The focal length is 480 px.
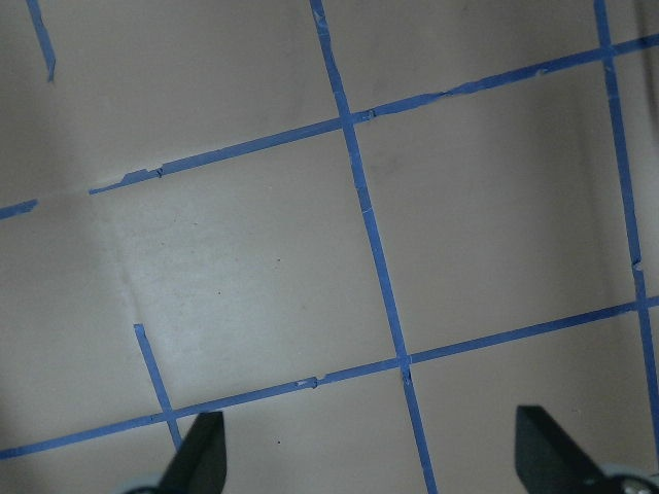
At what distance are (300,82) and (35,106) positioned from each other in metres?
0.244

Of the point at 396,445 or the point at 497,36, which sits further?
the point at 396,445

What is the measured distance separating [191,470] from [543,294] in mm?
424

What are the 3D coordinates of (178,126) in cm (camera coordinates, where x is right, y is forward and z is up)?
(-14.0, 43.8, 11.1)

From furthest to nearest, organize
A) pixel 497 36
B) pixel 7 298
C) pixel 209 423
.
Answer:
1. pixel 7 298
2. pixel 497 36
3. pixel 209 423

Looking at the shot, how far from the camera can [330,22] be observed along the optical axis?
420mm

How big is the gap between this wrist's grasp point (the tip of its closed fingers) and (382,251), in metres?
0.305

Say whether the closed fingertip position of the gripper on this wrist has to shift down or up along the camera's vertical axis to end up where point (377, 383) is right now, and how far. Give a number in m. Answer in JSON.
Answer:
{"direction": "down", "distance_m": 0.080}

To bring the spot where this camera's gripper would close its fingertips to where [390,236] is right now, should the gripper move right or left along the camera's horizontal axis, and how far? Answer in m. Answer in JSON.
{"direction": "right", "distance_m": 0.044}

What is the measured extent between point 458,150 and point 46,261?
406mm

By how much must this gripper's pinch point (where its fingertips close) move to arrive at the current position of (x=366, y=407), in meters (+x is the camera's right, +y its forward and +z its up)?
(0.023, 0.328, -0.105)

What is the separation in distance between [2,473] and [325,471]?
347 millimetres

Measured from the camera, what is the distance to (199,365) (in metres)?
0.482

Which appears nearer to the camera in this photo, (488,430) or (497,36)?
(497,36)

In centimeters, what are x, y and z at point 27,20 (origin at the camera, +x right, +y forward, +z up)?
(-27.1, 42.2, 20.2)

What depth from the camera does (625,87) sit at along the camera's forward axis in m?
0.427

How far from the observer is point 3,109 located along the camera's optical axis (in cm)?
43.7

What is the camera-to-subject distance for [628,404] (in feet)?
1.588

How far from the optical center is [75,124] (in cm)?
43.9

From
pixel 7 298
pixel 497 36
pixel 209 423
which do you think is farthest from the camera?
pixel 7 298

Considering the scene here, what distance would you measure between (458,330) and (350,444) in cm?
16.3

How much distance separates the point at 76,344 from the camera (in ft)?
1.571

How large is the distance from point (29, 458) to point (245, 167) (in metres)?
0.388

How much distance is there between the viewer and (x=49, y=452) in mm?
502

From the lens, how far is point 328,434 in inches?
19.47

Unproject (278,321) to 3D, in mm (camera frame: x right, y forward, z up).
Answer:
(-52, 472, -74)

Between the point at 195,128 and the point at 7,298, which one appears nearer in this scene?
the point at 195,128
